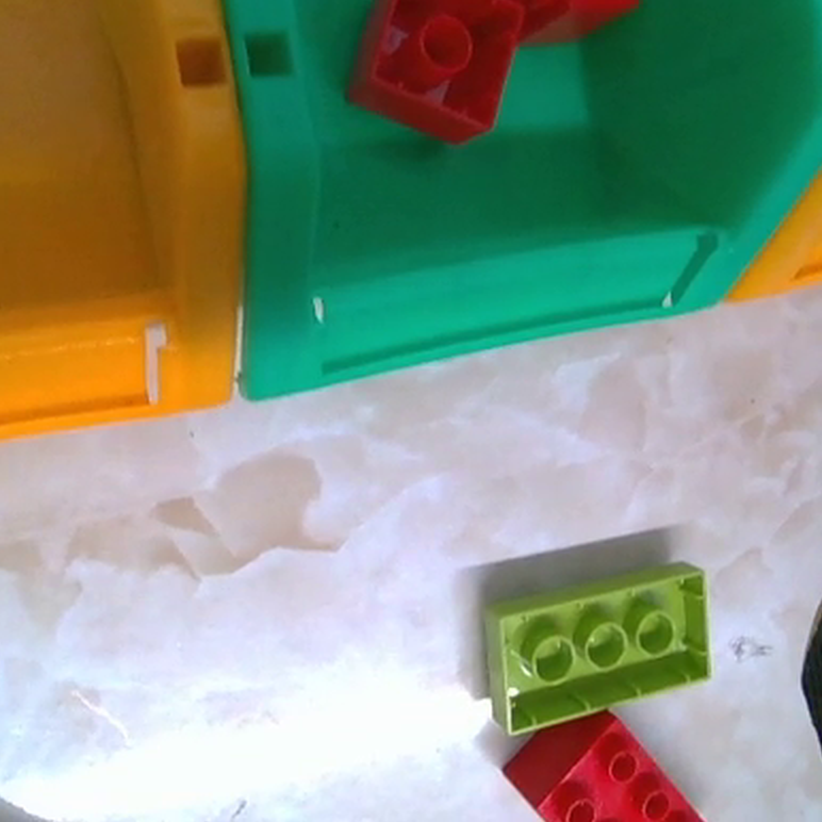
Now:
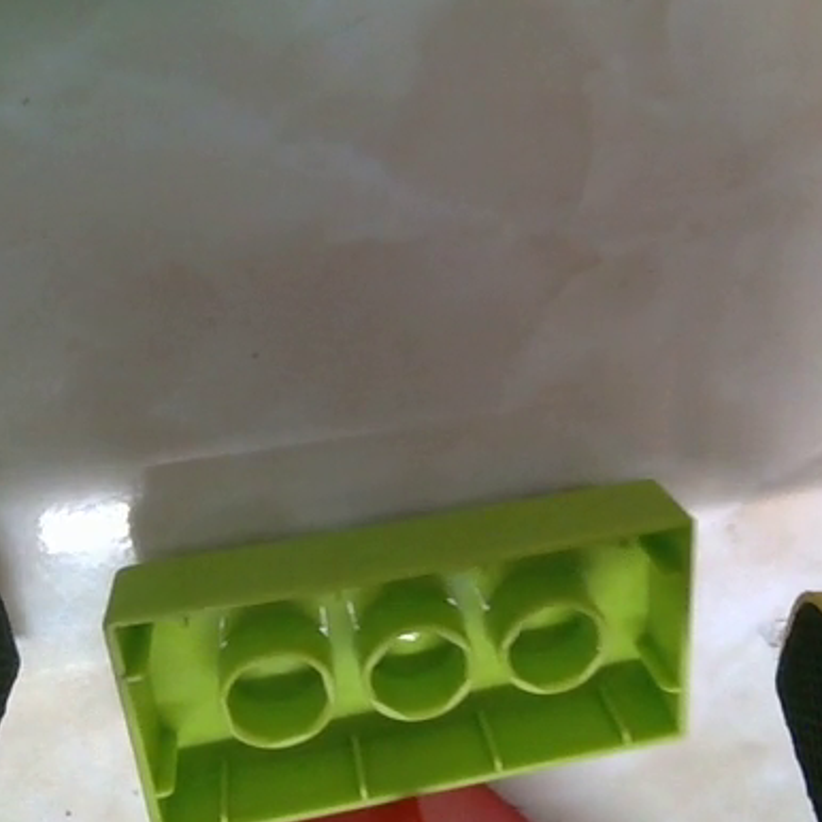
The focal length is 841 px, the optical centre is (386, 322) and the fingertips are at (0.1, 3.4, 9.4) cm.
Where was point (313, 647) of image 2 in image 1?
[564, 634]
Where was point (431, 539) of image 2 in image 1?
[600, 587]
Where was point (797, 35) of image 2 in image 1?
[713, 382]
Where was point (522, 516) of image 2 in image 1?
[634, 578]
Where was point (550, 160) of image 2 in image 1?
[633, 431]
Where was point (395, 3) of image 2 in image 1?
[581, 377]
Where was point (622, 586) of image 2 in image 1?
[677, 610]
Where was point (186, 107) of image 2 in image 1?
[513, 415]
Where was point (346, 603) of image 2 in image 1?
[571, 617]
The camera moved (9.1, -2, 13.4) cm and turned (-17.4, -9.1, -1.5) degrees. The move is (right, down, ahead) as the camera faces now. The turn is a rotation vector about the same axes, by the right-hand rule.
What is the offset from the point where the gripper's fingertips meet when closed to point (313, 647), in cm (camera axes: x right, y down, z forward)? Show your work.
Same point in image 1: (564, 634)
Lens distortion: small
With the camera's turn undone = (564, 634) rotated by (17.4, 9.1, 1.5) degrees = (689, 379)
Disparity in x = 689 - 313 = 376 px
Pixels from centre = 689 - 386 = 303 px
Depth = (focal length * move right - pixels from centre * move ahead) / disparity = (841 * 9.1 - 303 * 13.4) / 376 = (7653.1 - 4060.2) / 376 = 3592.9 / 376 = 9.6 cm
Right of the camera = (x - centre x) * depth / focal length = (313 - 386) * 9.6 / 841 = -0.8 cm
Down from the camera = (y - centre y) * depth / focal length = (647 - 322) * 9.6 / 841 = 3.7 cm
Offset = (right, down, depth) - fingertips = (-0.8, 3.7, 9.6) - (0.1, 3.4, 9.4) = (-0.9, 0.3, 0.2) cm
Would the fingertips close on that exact spot? yes
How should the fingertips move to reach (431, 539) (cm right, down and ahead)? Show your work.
Same point in image 1: (600, 587)
Lens distortion: small
With the camera's turn undone = (600, 587) rotated by (17.4, 9.1, 1.5) degrees = (732, 337)
Disparity in x = 732 - 431 = 301 px
Pixels from centre = 732 - 386 = 346 px
Depth = (focal length * move right - pixels from centre * move ahead) / disparity = (841 * 9.1 - 346 * 13.4) / 301 = (7653.1 - 4636.4) / 301 = 3016.7 / 301 = 10.0 cm
Right of the camera = (x - centre x) * depth / focal length = (431 - 386) * 10.0 / 841 = 0.5 cm
Down from the camera = (y - centre y) * depth / focal length = (539 - 322) * 10.0 / 841 = 2.6 cm
Offset = (right, down, depth) - fingertips = (0.5, 2.6, 10.0) - (0.1, 3.4, 9.4) = (0.4, -0.8, 0.6) cm
Would the fingertips close on that exact spot? maybe
